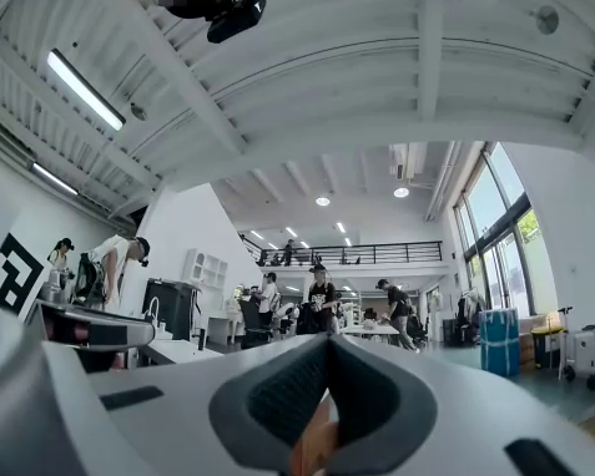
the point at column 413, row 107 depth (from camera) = 127.2 centimetres
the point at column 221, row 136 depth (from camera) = 173.3 centimetres
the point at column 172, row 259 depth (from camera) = 329.5 centimetres
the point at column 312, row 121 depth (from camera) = 164.6 centimetres
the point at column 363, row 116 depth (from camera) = 146.7 centimetres
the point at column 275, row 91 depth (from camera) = 141.0 centimetres
